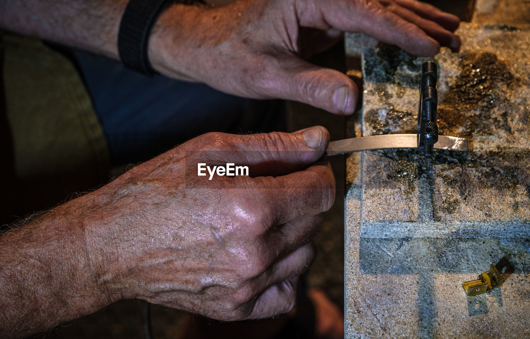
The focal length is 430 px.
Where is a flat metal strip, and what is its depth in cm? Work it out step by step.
Pixel: (393, 144)
Edges: (328, 146), (467, 141)
Size in pixels = √((467 − 328)² + (146 − 141)²) = 139 px
True size ≈ 7.2 cm
Distance = focal length × true size ÷ size in pixels = 430 × 7.2 ÷ 139 = 22.3 cm
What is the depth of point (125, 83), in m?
0.328
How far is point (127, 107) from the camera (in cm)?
32.7
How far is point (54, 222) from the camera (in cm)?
22.4
